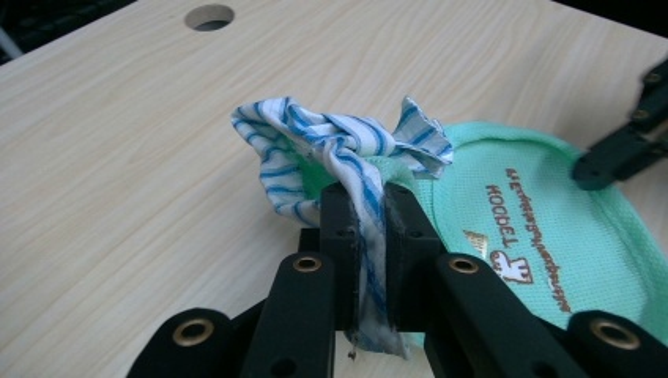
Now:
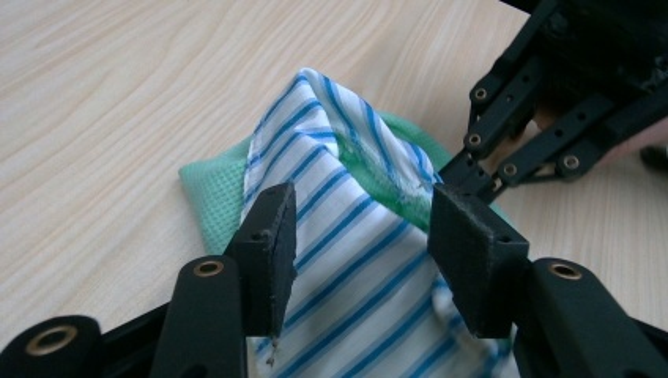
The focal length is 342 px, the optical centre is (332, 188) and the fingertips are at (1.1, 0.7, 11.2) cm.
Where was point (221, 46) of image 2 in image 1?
[362, 82]
